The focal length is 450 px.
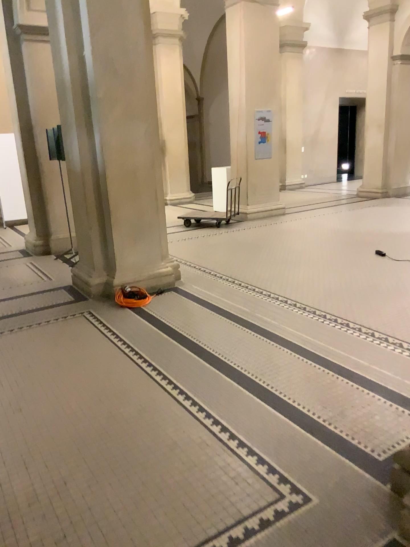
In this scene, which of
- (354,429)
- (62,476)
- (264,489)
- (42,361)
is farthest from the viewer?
(42,361)

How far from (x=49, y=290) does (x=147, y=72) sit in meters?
2.52

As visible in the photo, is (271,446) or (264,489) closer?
(264,489)

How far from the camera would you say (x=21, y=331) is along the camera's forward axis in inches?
159

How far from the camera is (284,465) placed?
7.18 ft

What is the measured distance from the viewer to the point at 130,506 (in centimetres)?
200

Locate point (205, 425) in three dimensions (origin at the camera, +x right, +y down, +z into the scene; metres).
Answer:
(0.01, 0.88, 2.55)

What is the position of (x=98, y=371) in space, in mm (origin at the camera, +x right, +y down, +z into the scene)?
(-753, 741, 3234)

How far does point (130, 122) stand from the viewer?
4590 millimetres

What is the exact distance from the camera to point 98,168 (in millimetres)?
4594

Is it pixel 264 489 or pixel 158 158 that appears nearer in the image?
pixel 264 489

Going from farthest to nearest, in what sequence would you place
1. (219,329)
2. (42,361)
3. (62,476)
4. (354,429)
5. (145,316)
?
(145,316) > (219,329) > (42,361) > (354,429) > (62,476)

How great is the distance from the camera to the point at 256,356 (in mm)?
3350

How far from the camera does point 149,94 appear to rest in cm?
466

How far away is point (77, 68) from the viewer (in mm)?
4402

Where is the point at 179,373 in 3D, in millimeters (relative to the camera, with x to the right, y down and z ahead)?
(-171, 737, 3148)

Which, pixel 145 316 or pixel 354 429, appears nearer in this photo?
pixel 354 429

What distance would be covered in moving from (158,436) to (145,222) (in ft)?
9.37

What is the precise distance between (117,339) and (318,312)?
5.93 ft

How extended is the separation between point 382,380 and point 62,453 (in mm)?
1970

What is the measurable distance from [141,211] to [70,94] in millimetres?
1332

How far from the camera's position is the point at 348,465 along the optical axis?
217 centimetres

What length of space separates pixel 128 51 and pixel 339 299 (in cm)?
316
